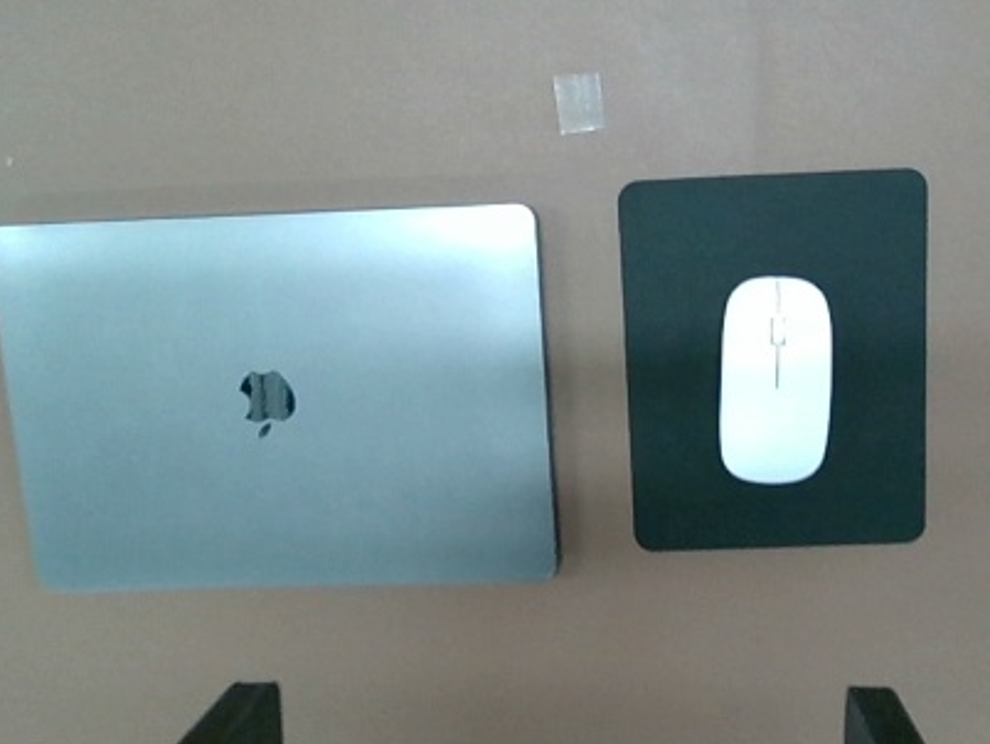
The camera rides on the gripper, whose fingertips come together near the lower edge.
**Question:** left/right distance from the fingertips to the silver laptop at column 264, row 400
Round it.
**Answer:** left 8 inches

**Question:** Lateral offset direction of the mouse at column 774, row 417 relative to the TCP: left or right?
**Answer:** right

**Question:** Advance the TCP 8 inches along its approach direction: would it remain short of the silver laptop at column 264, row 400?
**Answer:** yes

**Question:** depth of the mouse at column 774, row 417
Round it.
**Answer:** 21 inches

